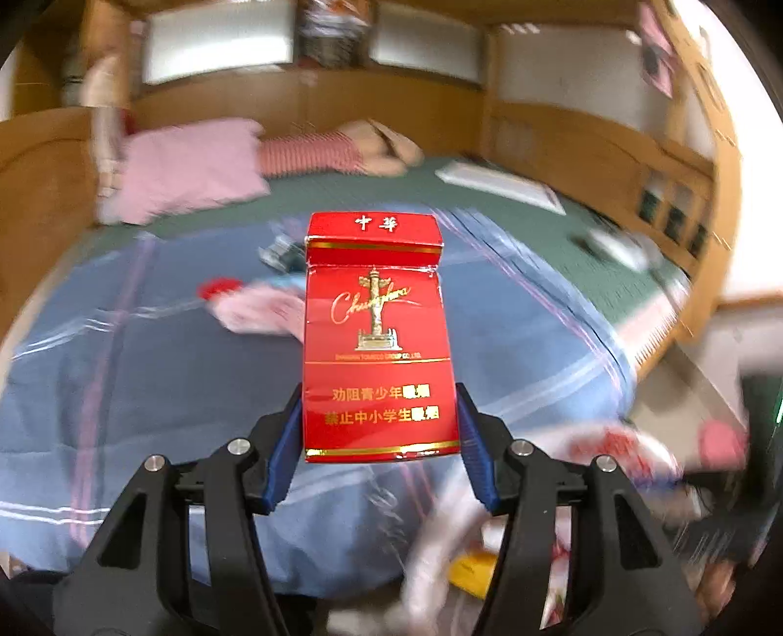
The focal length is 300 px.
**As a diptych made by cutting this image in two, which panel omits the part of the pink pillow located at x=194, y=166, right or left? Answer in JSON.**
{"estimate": "right"}

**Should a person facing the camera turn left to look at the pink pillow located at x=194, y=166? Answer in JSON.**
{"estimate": "no"}

